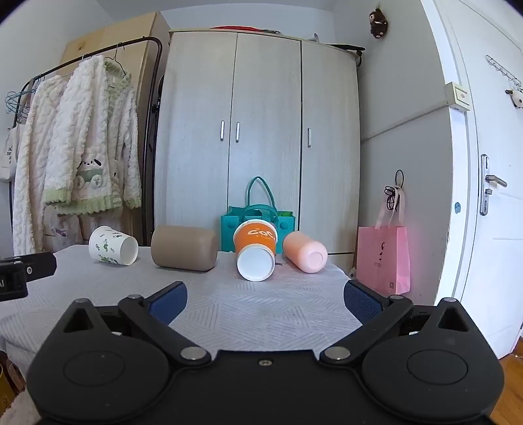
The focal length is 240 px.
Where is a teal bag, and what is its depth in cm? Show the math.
Location: (284, 220)
Opposite edges: (227, 213), (293, 215)
Apparent size = √((293 - 227)² + (215 - 213)²) = 66 px
Real size ≈ 29.1 cm
Depth = focal length · real size / apparent size = 240 · 29.1 / 66 = 105.8 cm
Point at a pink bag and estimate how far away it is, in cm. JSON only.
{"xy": [384, 260], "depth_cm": 88.8}
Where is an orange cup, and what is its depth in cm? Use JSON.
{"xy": [255, 238], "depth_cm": 40.4}
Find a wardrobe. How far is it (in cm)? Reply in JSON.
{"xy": [251, 105], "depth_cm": 106.4}
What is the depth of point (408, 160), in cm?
83.7
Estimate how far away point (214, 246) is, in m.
0.407
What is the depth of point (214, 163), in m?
1.078
